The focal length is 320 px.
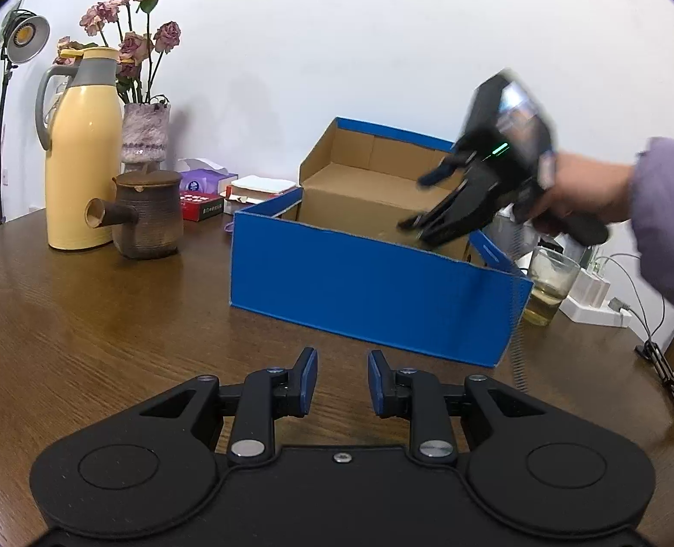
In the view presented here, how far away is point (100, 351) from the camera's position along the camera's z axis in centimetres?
21.3

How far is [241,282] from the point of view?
30.8cm

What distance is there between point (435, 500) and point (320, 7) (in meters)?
0.807

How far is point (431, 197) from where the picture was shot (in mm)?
527

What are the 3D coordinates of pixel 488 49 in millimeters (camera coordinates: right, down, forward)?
(323, -487, 507)

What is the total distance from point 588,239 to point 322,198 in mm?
358

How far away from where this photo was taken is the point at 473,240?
42.4 cm

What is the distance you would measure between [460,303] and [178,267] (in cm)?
33.1

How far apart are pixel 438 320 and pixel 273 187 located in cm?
43.4

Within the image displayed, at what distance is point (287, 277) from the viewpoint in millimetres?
296

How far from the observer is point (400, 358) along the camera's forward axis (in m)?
0.293

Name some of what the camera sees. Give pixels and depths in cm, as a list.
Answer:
- blue cardboard box (369, 286): 28.5 cm

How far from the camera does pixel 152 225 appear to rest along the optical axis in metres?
0.359

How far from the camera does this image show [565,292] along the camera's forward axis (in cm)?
38.7

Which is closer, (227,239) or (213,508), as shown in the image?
(213,508)

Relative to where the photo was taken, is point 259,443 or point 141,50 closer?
point 259,443

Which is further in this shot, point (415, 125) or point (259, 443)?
point (415, 125)

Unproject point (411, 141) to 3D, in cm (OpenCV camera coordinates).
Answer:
(14.8, -26.6, 59.3)
